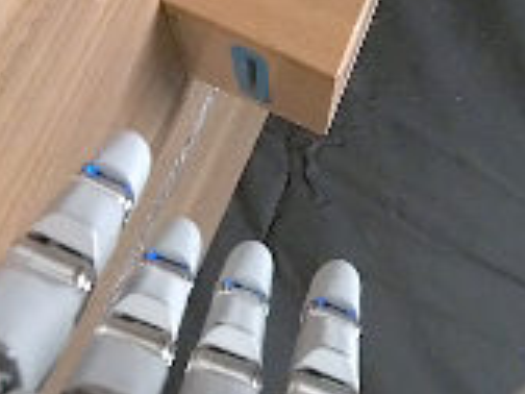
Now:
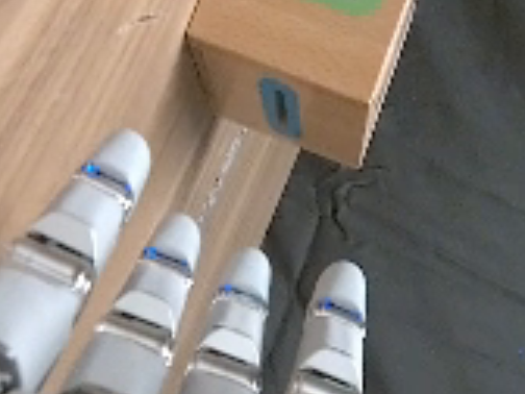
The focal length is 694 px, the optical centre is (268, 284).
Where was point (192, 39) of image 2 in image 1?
[167, 4]
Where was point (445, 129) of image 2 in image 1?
[415, 92]
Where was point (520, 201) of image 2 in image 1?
[483, 166]
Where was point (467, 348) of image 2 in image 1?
[425, 307]
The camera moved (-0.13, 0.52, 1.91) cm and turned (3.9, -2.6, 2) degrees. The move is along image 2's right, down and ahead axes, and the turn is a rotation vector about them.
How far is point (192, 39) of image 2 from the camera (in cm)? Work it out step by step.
Match in image 1: (167, 4)
Lens distortion: small, but non-square pixels can throw off triangulation
Estimated depth ≈ 31.5 cm
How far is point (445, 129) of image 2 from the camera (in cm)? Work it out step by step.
Match in image 1: (415, 92)
Lens distortion: small, but non-square pixels can throw off triangulation
Estimated depth ≈ 83.6 cm
